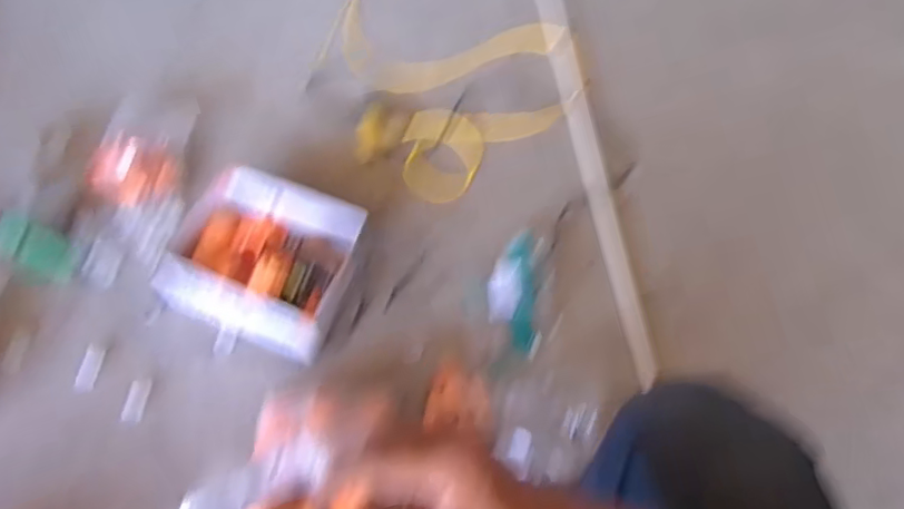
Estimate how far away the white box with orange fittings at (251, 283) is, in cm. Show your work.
Edge pixels: (181, 224), (345, 294)
Actual size ≈ 29.1 cm
Apparent size = sqrt((345 - 181)^2 + (294 - 224)^2) = 178 px
Focal length ≈ 650 px
Distance = focal length * actual size / apparent size = 650 * 29.1 / 178 = 106.3 cm
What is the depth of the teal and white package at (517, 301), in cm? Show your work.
Edge pixels: (524, 231), (524, 357)
Actual size ≈ 19.8 cm
Apparent size = 357 - 231 = 126 px
Distance = focal length * actual size / apparent size = 650 * 19.8 / 126 = 102.1 cm
